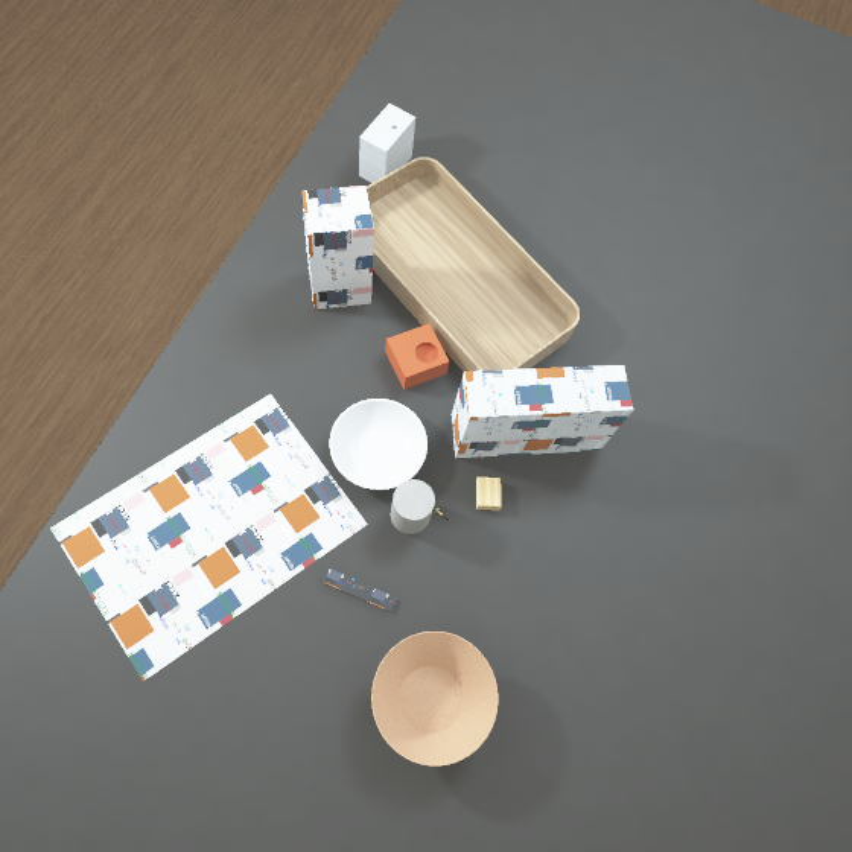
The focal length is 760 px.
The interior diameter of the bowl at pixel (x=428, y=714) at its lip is 13.0 centimeters.
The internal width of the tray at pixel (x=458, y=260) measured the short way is 16.0 centimeters.
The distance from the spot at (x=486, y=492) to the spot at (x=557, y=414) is 14.0 centimeters.
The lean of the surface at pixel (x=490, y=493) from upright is 90 deg.
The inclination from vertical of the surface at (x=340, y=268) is 0 deg.
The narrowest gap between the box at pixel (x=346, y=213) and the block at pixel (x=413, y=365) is 7.4 centimeters.
